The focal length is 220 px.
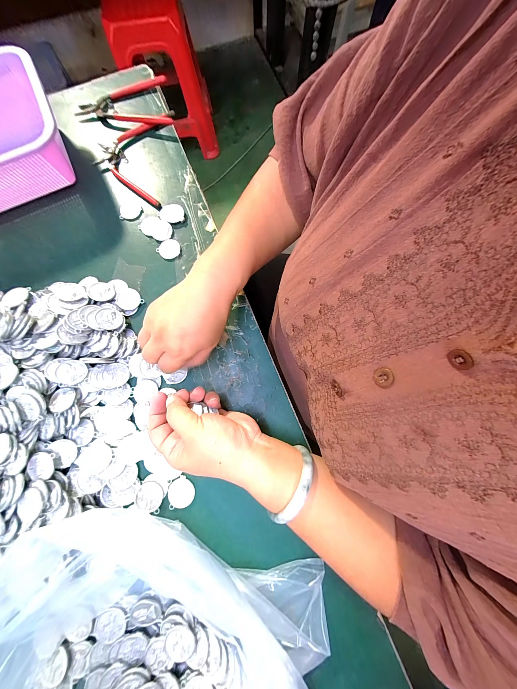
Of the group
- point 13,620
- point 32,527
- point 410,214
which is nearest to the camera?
point 410,214

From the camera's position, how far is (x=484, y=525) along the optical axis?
11.7 cm

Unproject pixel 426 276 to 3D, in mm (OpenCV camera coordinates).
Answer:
(103, -41, 137)

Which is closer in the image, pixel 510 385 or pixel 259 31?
pixel 510 385

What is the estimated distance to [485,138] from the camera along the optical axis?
11.0 centimetres

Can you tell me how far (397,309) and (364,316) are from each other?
0.071 feet

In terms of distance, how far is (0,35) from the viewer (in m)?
1.020

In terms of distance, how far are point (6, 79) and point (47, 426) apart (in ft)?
1.568

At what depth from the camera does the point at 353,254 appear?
163 mm

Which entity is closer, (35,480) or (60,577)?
(60,577)

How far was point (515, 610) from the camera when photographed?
12.3 cm

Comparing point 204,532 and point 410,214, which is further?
point 204,532

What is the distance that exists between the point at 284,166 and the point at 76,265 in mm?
305

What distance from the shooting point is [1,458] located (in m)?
0.227

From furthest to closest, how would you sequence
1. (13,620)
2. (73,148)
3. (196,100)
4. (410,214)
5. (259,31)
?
1. (259,31)
2. (196,100)
3. (73,148)
4. (13,620)
5. (410,214)

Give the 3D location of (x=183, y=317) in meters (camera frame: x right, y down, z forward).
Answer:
(-0.070, -0.026, 0.211)

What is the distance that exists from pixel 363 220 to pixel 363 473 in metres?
0.183

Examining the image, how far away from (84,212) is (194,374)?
0.969ft

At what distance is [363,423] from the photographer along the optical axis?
165 mm

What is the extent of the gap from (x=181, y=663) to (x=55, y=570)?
153 millimetres

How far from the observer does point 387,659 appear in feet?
0.712

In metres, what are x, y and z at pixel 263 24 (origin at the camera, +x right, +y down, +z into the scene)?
(0.036, -2.195, 1.541)

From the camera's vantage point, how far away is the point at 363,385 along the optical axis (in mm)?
161
